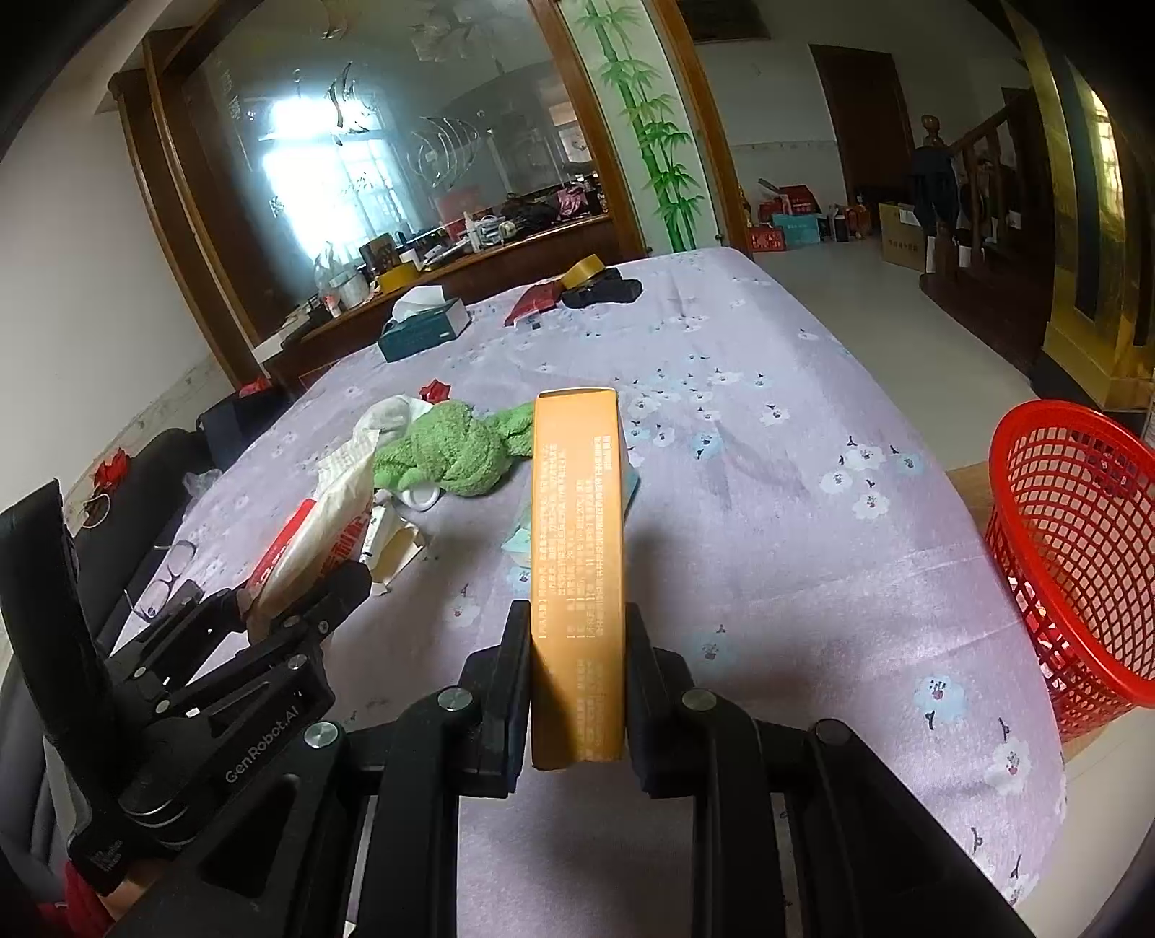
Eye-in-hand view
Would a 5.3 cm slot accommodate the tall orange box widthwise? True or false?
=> True
